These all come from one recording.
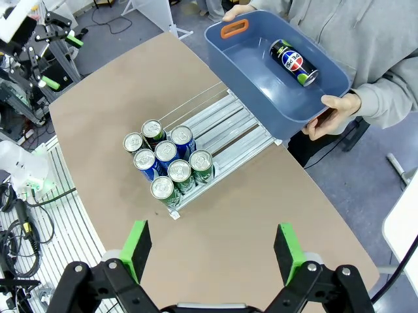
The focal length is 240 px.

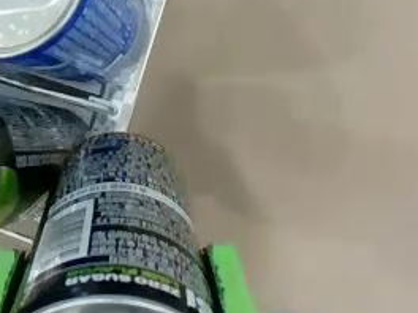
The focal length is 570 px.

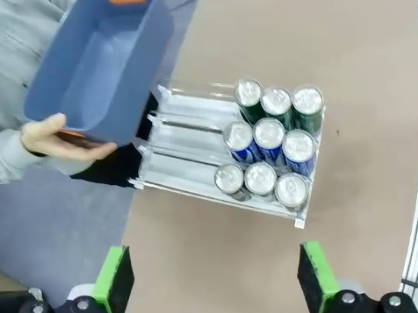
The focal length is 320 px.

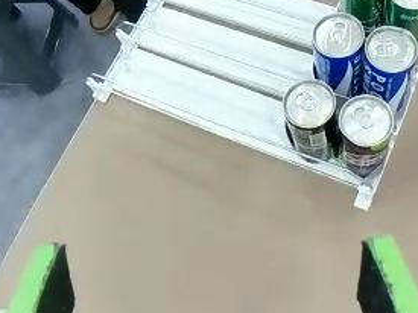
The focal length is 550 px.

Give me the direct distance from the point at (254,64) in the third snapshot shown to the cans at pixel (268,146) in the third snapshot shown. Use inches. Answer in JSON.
{"answer_in": 11.1}

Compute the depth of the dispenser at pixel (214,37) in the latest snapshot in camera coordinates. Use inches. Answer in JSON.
{"answer_in": 27.6}

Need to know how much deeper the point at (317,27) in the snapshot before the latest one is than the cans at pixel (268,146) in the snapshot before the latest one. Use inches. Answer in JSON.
{"answer_in": 7.1}

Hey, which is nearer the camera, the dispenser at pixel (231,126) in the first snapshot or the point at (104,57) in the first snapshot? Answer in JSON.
{"answer": "dispenser at pixel (231,126) in the first snapshot"}

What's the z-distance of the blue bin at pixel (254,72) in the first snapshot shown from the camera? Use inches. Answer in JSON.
{"answer_in": 20.6}

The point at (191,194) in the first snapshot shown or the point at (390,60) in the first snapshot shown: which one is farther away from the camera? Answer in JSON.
{"answer": "point at (191,194) in the first snapshot shown"}

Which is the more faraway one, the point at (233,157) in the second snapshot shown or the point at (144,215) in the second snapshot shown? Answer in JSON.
{"answer": "point at (233,157) in the second snapshot shown"}

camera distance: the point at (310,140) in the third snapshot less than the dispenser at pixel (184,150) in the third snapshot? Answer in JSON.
{"answer": true}

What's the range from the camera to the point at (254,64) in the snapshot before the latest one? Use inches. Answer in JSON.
{"answer_in": 27.7}

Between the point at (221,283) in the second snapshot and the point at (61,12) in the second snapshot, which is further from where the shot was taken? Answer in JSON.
{"answer": "point at (61,12) in the second snapshot"}

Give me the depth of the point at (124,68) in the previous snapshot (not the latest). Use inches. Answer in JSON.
{"answer_in": 16.7}

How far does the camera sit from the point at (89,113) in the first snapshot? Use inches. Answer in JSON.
{"answer_in": 29.7}

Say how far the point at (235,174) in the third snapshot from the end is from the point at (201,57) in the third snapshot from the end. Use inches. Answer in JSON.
{"answer_in": 2.5}

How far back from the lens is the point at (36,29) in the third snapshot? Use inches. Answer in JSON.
{"answer_in": 19.8}

